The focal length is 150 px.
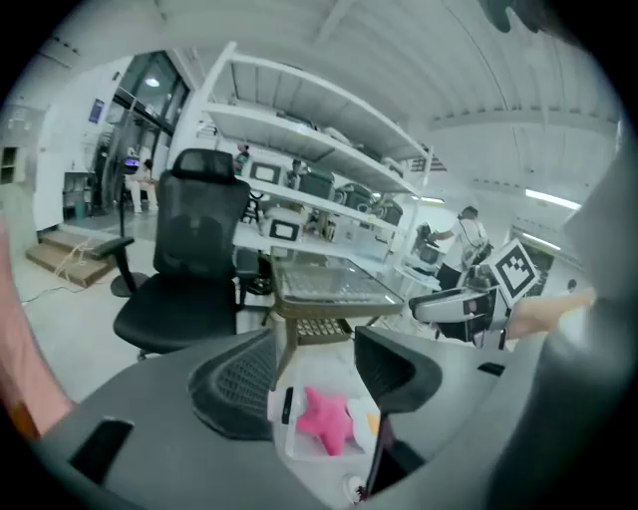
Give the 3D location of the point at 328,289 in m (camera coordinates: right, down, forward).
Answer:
(0.053, 0.143, 0.605)

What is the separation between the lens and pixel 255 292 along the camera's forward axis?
115.1cm

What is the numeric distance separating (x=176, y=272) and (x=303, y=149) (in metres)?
1.28

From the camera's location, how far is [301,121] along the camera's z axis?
910 mm

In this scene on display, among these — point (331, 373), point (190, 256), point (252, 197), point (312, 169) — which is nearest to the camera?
point (190, 256)

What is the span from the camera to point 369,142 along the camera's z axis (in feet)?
4.39

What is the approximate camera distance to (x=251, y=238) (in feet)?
3.32

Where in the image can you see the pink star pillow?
[327,419]

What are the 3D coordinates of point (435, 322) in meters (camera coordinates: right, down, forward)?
(0.164, 0.093, 0.163)

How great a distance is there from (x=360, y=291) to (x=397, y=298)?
212 mm

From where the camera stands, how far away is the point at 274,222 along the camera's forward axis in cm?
106.9

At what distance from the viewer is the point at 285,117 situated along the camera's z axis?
2.841 ft

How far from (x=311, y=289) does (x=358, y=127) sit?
4.932 feet

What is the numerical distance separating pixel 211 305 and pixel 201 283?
0.631 ft

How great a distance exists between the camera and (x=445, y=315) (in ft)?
0.51

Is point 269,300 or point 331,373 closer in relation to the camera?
point 331,373

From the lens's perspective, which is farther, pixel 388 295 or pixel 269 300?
pixel 269 300

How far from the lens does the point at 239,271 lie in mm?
454
